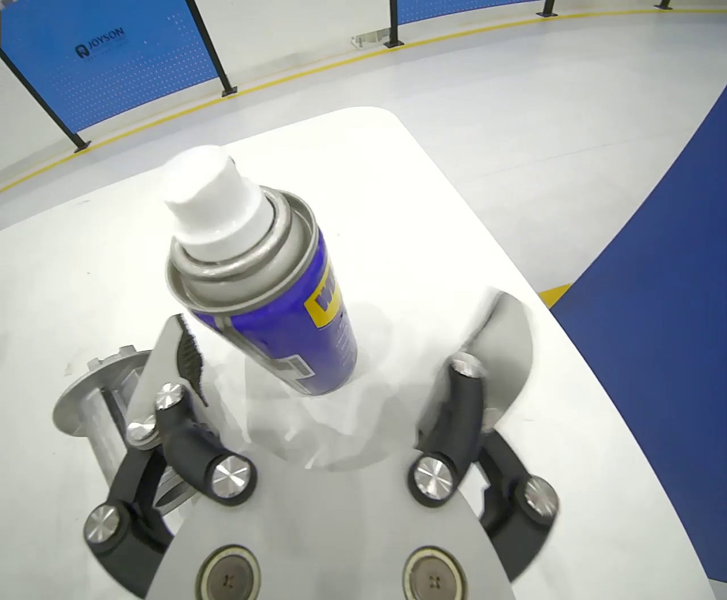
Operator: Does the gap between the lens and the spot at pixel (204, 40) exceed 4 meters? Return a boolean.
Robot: false
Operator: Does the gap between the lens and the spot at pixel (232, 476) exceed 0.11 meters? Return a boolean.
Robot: false
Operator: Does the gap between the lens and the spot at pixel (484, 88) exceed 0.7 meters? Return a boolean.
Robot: true
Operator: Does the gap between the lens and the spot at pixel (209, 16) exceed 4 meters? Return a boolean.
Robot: false
